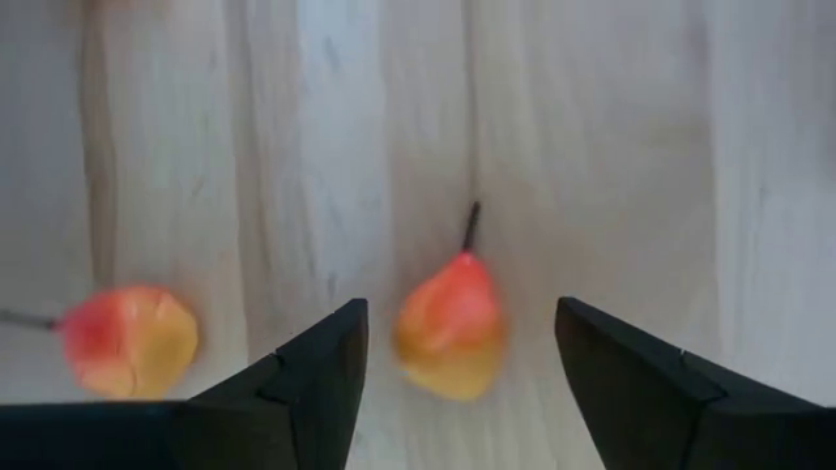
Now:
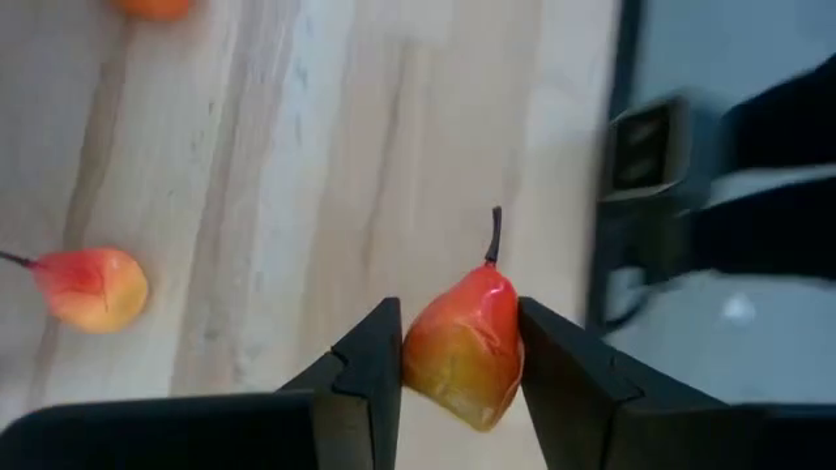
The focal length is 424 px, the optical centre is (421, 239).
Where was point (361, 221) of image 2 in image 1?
[455, 169]
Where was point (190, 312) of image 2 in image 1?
[255, 347]
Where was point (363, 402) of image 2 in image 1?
on the gripper
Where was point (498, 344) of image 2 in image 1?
moved
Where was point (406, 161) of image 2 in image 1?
[505, 56]
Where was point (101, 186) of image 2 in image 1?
[115, 205]
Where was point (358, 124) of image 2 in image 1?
[417, 22]
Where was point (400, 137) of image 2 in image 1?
[486, 22]
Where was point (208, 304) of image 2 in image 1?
[274, 332]
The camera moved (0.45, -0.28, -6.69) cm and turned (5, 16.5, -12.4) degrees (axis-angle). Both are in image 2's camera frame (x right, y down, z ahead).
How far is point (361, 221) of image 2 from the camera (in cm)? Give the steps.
Match in image 1: (455, 169)
Lens distortion: small
Without the rotation = (455, 169) rotated by (-5, -16.5, 12.4) degrees = (343, 201)
Parallax in y = 201 - 221 = -20 px
Pixels from centre = 201 - 239 = -38 px
Depth = (focal length * move down - pixels from centre * move ahead) / parallax = (424 * (-0.28) - (-38) * (-6.69)) / (-20) = (-118.72 - 254.22) / (-20) = -372.94 / (-20) = 18.6 cm
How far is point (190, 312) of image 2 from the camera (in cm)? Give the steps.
Match in image 1: (255, 347)
Lens distortion: small
Without the rotation = (255, 347) rotated by (-5, -16.5, 12.4) degrees = (55, 350)
Parallax in x = 55 - 190 = -135 px
Pixels from centre = 55 - 421 = -366 px
Depth = (focal length * move right - pixels from centre * move ahead) / parallax = (424 * 0.45 - (-366) * (-6.69)) / (-135) = (190.8 - 2448.54) / (-135) = -2257.74 / (-135) = 16.7 cm
